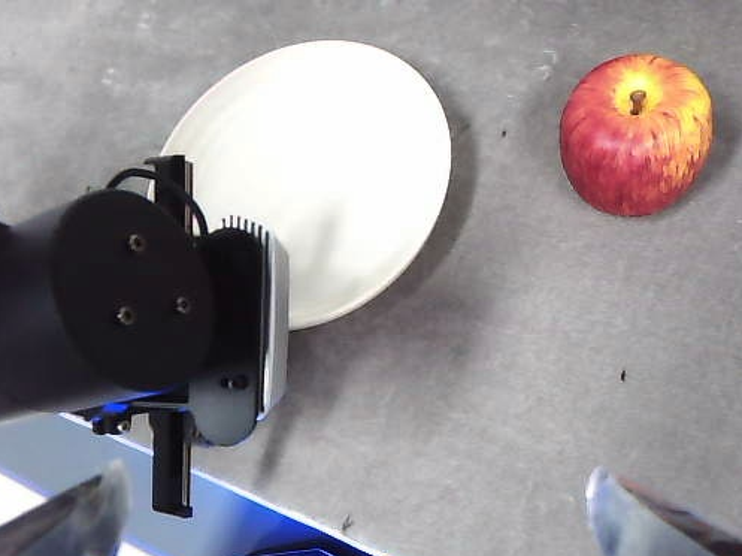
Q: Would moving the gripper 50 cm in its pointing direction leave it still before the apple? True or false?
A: False.
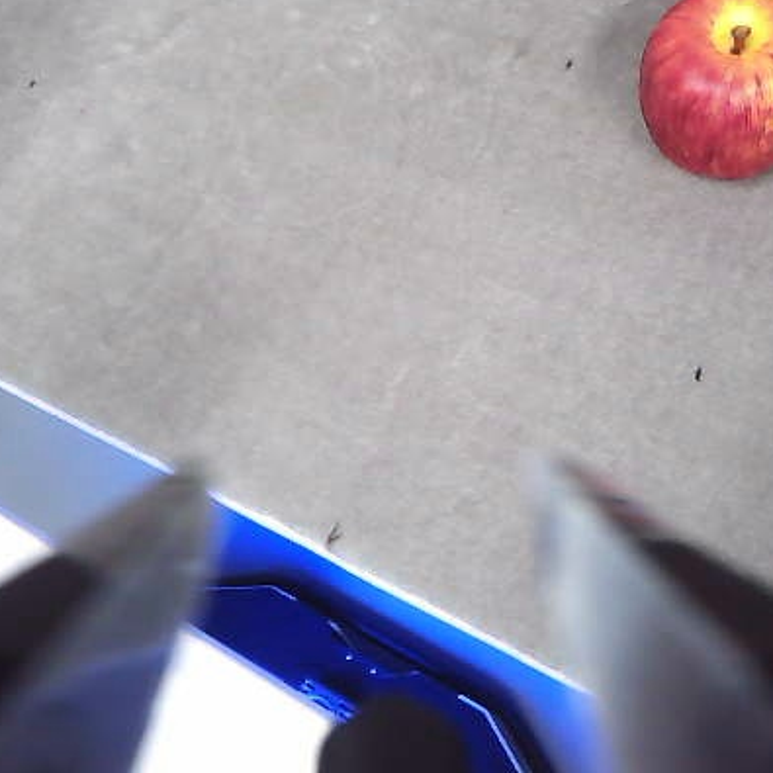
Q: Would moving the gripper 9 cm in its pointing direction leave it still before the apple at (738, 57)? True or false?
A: True.
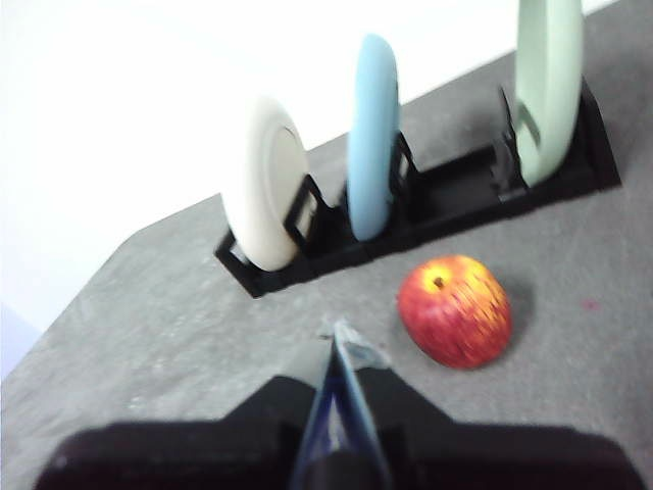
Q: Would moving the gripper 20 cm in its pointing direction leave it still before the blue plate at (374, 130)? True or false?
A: True.
